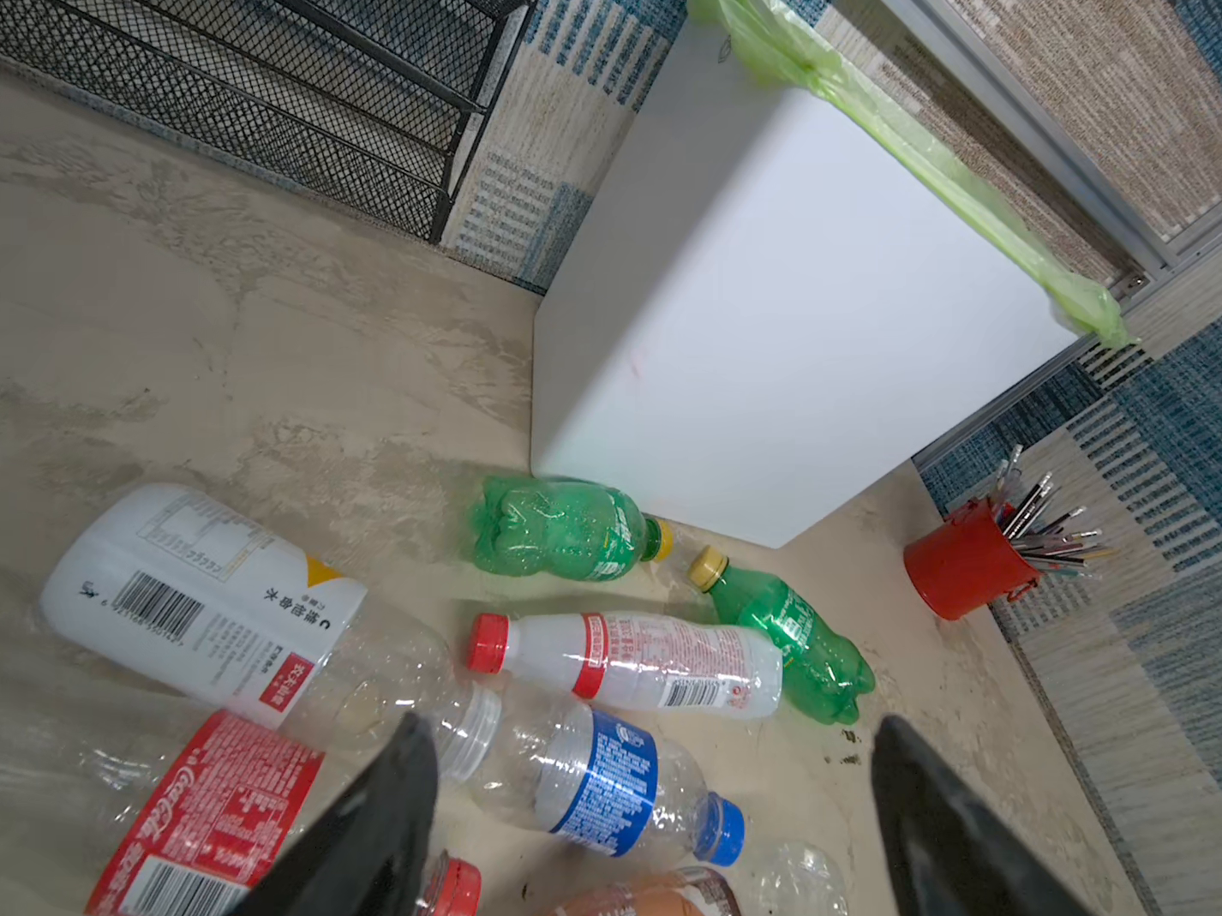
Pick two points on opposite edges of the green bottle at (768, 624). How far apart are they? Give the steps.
True size ≈ 15.7 cm
Endpoints: (695, 559), (856, 703)
Apparent size = sqrt((856 - 695)^2 + (703 - 559)^2) = 216 px
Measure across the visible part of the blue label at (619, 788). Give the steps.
True size ≈ 3.8 cm
Endpoints: (584, 776), (654, 800)
Apparent size = sqrt((654 - 584)^2 + (800 - 776)^2) = 74 px
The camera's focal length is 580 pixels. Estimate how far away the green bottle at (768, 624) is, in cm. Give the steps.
Depth = focal length * true size / apparent size = 580 * 15.7 / 216 = 42.2 cm
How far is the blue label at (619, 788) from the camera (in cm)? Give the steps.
Depth = focal length * true size / apparent size = 580 * 3.8 / 74 = 29.8 cm
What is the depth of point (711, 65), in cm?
34.3
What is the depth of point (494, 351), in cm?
50.9
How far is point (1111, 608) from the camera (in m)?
0.687
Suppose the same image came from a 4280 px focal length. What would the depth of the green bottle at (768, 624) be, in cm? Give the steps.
Depth = focal length * true size / apparent size = 4280 * 15.7 / 216 = 311.1 cm
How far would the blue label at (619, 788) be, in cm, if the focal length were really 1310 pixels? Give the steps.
Depth = focal length * true size / apparent size = 1310 * 3.8 / 74 = 67.3 cm
